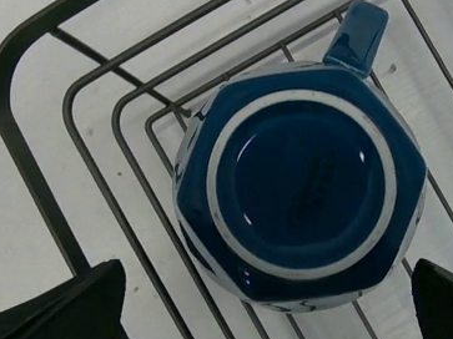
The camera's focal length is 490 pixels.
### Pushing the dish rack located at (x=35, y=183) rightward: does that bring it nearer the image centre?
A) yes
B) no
A)

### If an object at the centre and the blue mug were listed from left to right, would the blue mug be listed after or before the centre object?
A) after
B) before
A)

